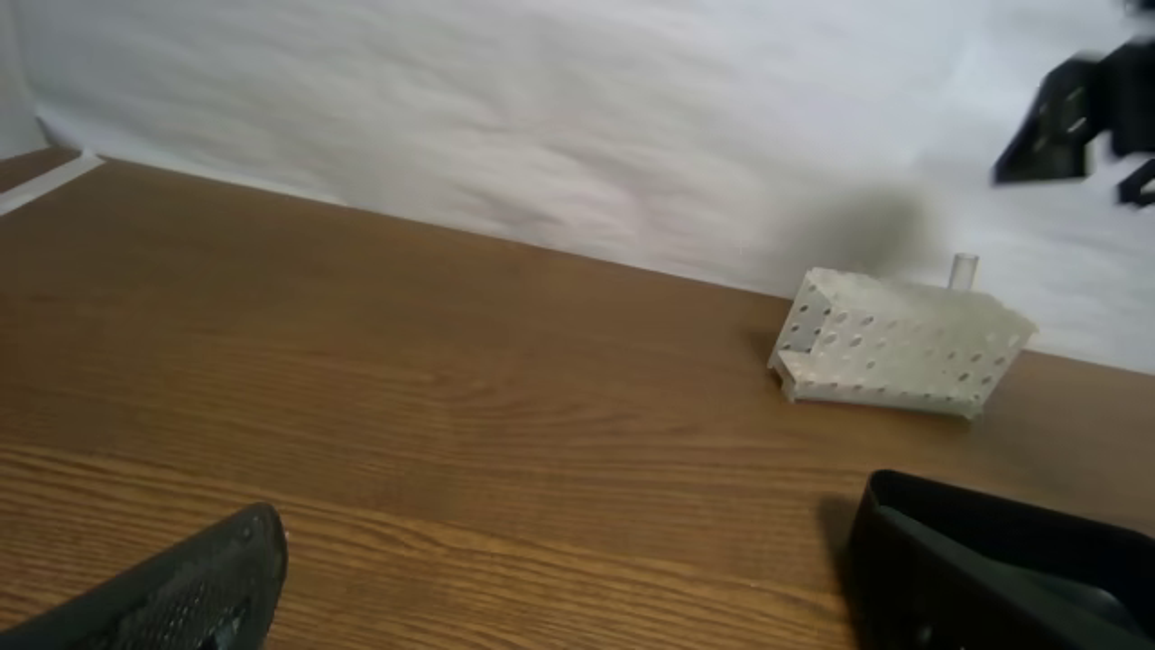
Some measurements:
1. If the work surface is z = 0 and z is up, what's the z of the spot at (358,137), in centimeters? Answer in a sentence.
The spot at (358,137) is 7.7 cm above the work surface.
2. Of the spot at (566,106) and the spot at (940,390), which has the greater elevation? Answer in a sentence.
Of the spot at (566,106) and the spot at (940,390), the spot at (566,106) is higher.
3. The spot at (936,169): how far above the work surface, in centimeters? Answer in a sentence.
The spot at (936,169) is 16.3 cm above the work surface.
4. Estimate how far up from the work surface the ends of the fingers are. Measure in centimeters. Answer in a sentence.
The tool tip's height over the work surface is 17.6 cm.
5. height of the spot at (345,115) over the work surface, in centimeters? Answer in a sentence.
The spot at (345,115) is 9.7 cm above the work surface.
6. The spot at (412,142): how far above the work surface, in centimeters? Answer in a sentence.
The spot at (412,142) is 8.4 cm above the work surface.
